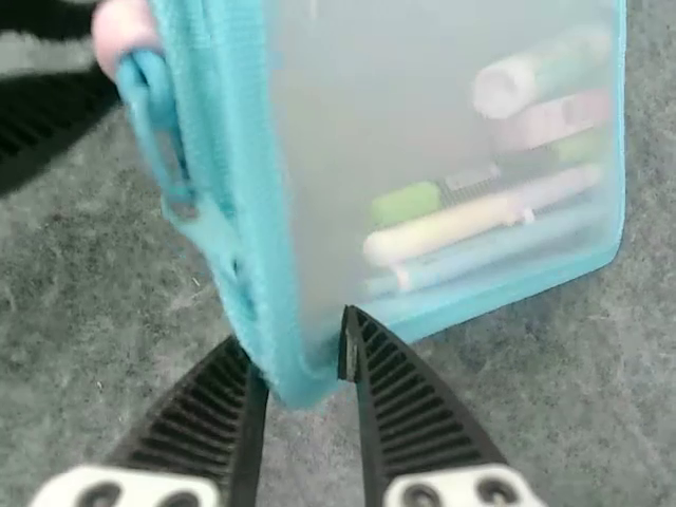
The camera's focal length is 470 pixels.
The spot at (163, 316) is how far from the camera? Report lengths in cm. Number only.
18.8

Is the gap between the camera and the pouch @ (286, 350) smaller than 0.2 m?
yes

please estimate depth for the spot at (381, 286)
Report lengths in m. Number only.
0.172

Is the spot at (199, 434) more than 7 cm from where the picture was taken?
yes

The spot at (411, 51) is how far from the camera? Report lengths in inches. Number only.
6.6

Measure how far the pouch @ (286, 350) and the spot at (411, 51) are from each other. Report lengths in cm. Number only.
11.4

